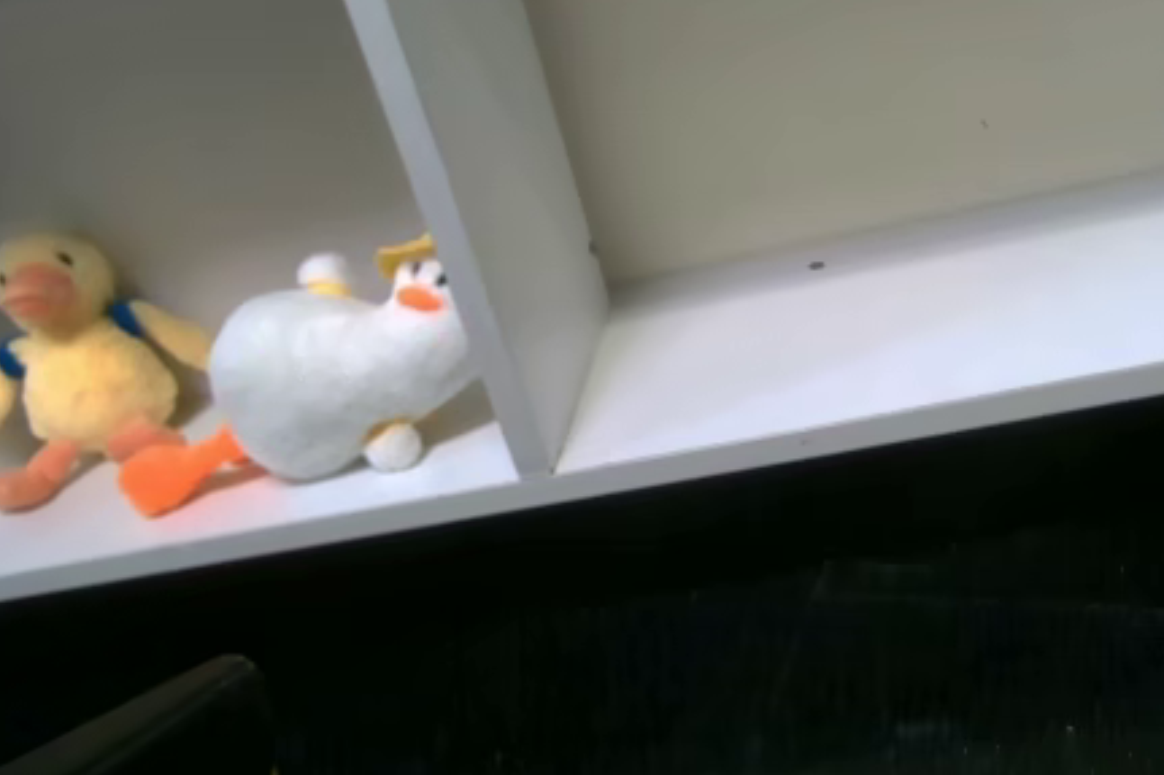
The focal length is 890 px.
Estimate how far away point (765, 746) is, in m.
0.306
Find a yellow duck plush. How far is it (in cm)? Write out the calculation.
Pixel: (82, 363)
Opposite edges: (62, 484), (107, 264)
Span in pixels = sqrt((107 - 62)^2 + (484 - 264)^2) = 225 px
Real span: about 10.9 cm
Depth = focal length * real span / span in pixels = 890 * 10.9 / 225 = 43.1 cm
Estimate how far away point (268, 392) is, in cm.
33.8
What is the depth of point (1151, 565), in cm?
33.5
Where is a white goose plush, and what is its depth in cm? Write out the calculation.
Pixel: (338, 365)
Opposite edges: (273, 293), (306, 479)
Span in pixels = sqrt((306 - 273)^2 + (479 - 293)^2) = 189 px
Real span: about 7.5 cm
Depth = focal length * real span / span in pixels = 890 * 7.5 / 189 = 35.3 cm
